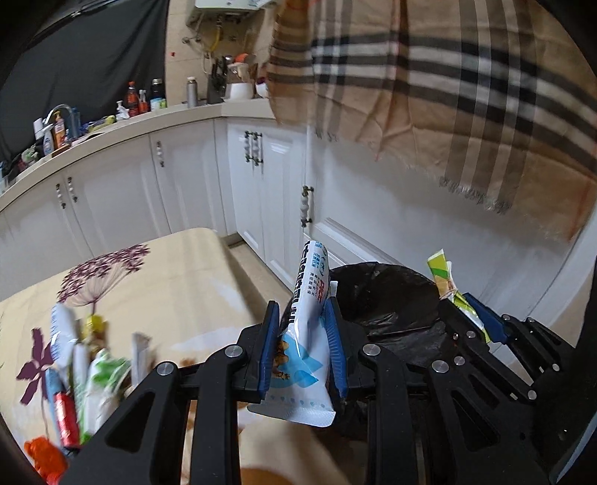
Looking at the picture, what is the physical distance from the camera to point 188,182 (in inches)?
36.16

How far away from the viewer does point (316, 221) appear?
1.981 feet

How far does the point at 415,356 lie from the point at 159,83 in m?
1.728

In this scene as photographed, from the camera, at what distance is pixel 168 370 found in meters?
0.062

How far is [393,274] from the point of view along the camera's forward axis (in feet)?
1.152

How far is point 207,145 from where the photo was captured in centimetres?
88.2

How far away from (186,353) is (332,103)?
41.4 centimetres

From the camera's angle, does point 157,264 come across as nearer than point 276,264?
Yes

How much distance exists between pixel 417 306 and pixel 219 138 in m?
0.990

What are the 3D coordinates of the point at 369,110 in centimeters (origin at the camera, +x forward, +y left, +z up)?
(28.5, -10.0, 20.7)

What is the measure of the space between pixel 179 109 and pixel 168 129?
1.686ft

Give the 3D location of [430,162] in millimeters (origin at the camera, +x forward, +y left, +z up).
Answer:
(252, -170, 116)

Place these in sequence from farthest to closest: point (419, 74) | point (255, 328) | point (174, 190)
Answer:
point (174, 190) > point (419, 74) > point (255, 328)

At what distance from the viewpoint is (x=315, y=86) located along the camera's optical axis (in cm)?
35.0

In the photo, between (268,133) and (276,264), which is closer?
(268,133)

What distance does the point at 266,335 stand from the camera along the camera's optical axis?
8.8cm

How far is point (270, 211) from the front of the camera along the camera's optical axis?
803 millimetres

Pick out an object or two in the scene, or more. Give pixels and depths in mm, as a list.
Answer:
- floral-clothed table (179,261): 242 mm
